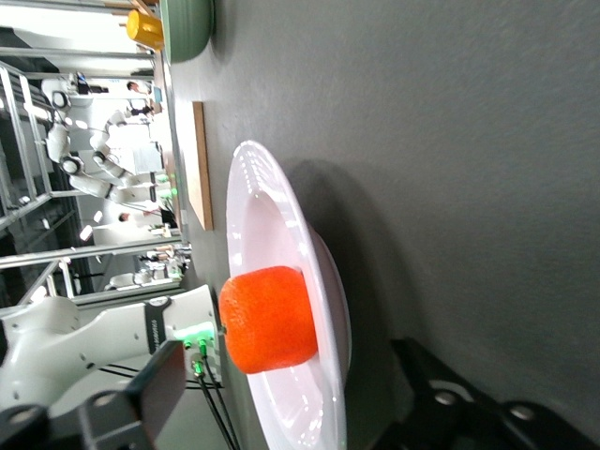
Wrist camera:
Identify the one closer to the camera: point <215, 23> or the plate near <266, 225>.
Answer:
The plate near <266, 225> is closer to the camera.
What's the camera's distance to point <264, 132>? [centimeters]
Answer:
Its depth is about 29.9cm.
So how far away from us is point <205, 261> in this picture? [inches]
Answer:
Looks like 34.9in.
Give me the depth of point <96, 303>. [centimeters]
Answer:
The camera is 128.5cm from point <96, 303>.
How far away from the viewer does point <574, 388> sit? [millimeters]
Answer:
Estimated at 88mm.
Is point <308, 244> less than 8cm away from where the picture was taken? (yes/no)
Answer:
No.
